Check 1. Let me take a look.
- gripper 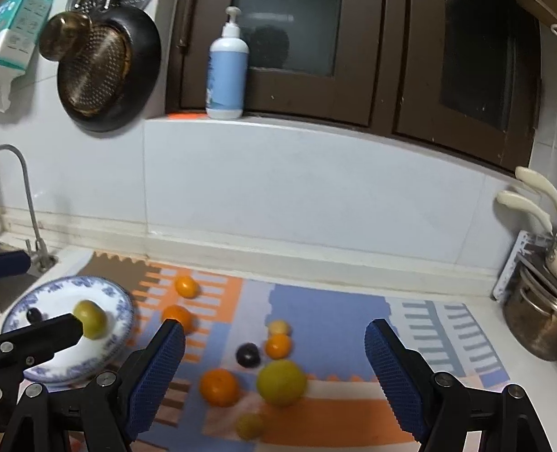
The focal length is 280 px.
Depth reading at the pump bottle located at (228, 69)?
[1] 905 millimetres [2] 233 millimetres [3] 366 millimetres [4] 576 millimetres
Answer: 3
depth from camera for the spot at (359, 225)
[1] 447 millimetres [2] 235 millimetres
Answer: 1
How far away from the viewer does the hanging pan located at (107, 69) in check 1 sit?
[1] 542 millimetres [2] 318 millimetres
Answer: 2
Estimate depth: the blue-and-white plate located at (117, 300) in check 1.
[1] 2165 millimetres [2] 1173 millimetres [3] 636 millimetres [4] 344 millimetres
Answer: 4
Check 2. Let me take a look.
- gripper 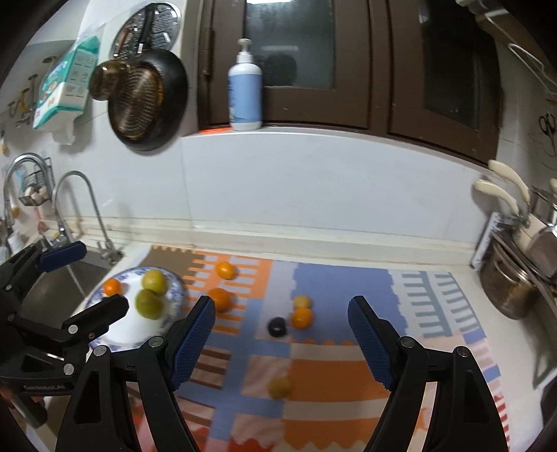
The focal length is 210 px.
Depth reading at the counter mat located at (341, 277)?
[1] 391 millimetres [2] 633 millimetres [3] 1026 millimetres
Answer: 1
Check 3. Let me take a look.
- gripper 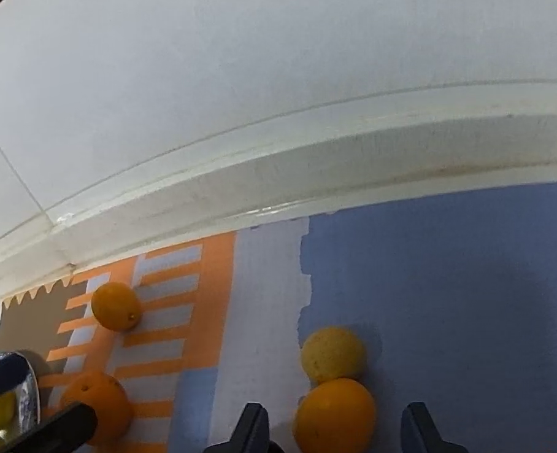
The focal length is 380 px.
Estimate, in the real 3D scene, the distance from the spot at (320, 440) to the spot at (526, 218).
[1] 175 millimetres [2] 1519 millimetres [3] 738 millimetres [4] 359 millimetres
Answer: 1
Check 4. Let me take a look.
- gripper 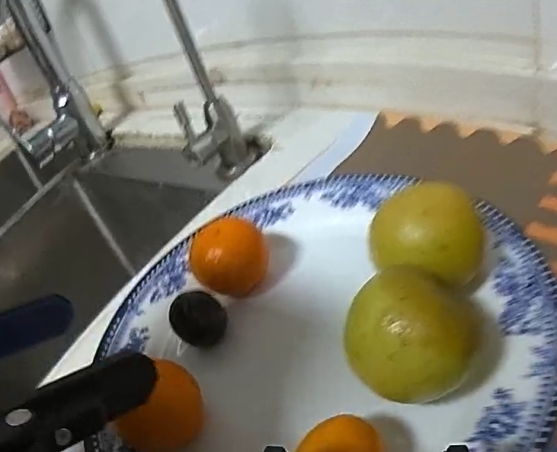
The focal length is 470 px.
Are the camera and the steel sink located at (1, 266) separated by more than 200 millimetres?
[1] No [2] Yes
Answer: 2
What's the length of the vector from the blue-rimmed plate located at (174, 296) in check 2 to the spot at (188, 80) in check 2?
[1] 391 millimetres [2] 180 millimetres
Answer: 1
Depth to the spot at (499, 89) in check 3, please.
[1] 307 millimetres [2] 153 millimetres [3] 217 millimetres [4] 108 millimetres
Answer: 3
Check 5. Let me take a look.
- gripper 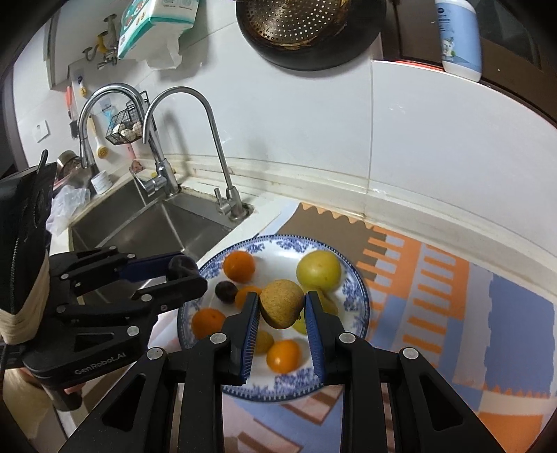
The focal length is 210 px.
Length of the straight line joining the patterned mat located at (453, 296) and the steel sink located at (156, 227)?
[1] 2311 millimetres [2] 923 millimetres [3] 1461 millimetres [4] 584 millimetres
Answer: 4
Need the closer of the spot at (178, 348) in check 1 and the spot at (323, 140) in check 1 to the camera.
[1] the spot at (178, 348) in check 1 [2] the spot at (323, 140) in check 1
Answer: 1
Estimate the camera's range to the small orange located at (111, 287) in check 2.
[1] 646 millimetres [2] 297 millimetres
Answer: 2
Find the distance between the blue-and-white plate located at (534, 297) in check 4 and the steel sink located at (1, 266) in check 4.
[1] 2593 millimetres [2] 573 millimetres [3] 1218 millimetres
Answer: 2
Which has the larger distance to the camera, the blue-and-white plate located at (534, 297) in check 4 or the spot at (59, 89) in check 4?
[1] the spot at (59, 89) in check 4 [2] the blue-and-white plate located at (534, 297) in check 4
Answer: 1
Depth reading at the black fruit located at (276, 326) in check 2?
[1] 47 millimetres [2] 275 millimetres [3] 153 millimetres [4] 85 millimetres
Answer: 2
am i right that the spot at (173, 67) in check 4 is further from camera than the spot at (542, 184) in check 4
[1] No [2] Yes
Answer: 2
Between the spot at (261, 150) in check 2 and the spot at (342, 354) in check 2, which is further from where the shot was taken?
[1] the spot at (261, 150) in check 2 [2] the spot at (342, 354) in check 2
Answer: 1
